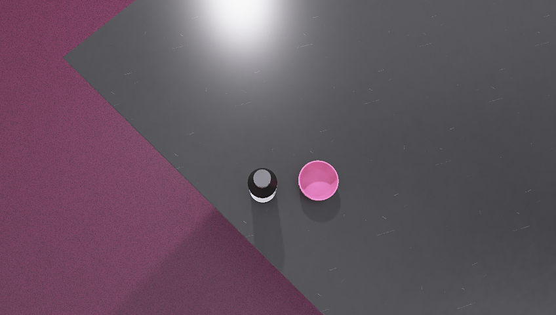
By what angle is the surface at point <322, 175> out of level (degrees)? 1°.
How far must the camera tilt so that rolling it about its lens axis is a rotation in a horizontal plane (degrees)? 14°.
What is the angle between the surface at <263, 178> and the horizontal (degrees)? 0°.
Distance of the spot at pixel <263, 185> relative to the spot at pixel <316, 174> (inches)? 7 in.
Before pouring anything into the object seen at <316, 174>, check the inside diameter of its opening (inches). 3 in.
